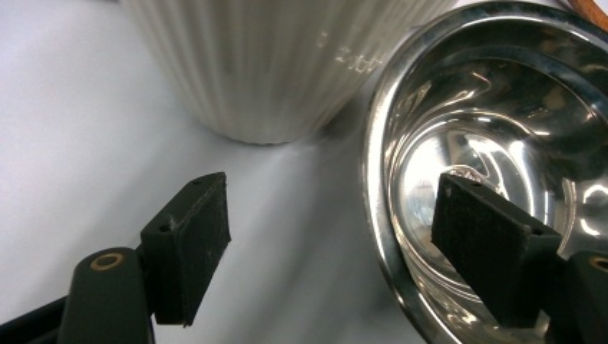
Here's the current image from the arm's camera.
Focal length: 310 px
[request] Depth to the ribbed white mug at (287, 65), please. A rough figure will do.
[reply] roughly 65 mm
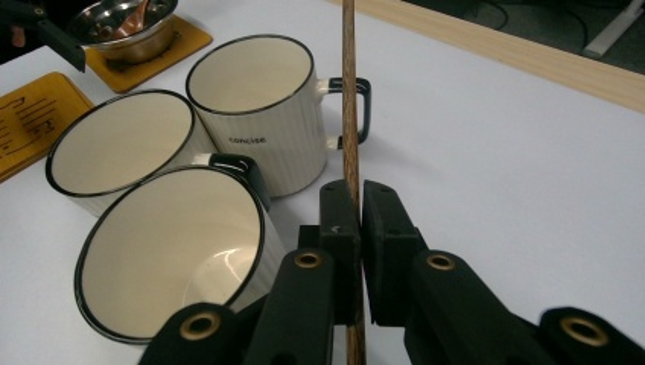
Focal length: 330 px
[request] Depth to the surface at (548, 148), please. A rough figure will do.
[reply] roughly 272 mm
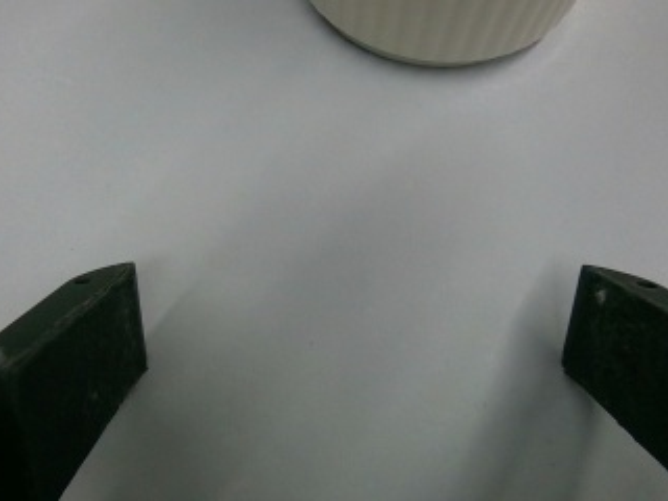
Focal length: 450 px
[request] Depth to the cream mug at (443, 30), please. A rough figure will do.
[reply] roughly 113 mm
